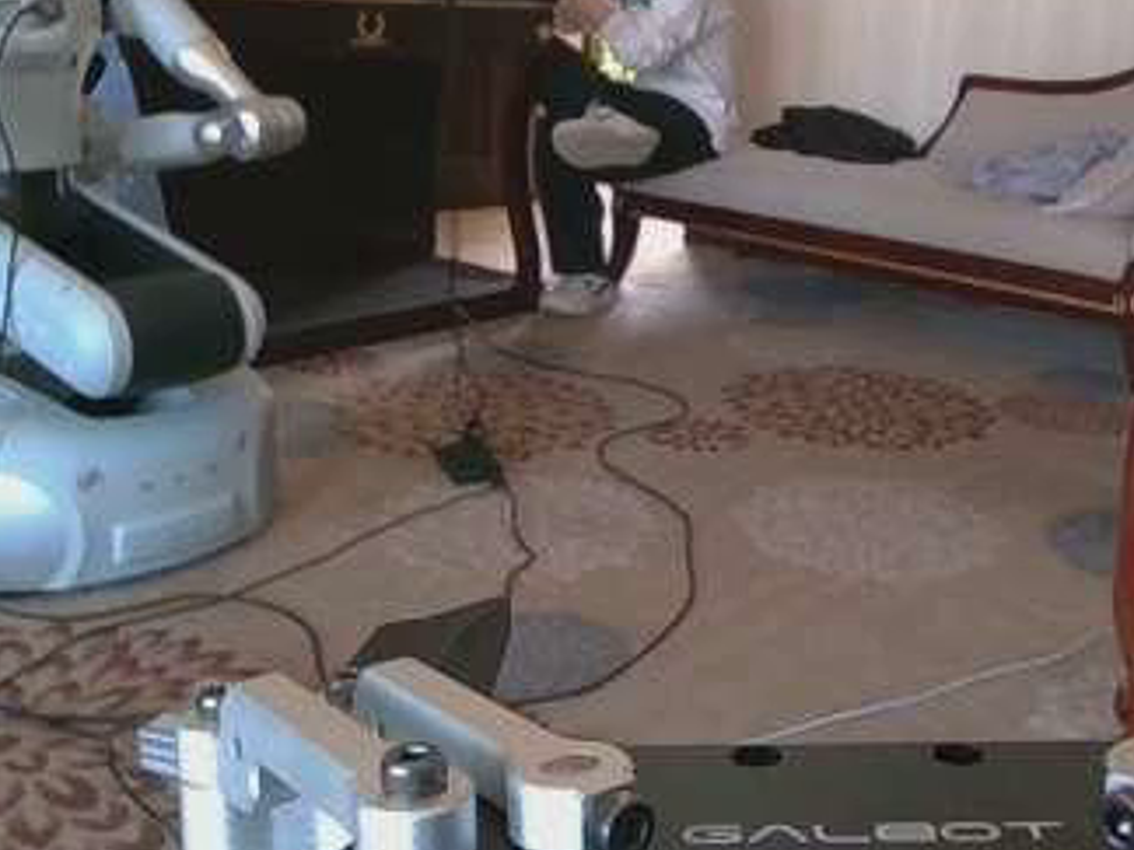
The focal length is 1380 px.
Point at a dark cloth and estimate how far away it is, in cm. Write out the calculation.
Pixel: (813, 131)
Endpoints: (777, 122), (918, 149)
Size in the image = sqrt((918 - 777)^2 + (149 - 122)^2) = 144 px
Real size: about 42.8 cm
Distance from the camera = focal length * real size / size in the image = 1380 * 42.8 / 144 = 410.2 cm
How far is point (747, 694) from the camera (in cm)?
173.7
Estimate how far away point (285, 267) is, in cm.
321.9
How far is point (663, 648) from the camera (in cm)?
184.6
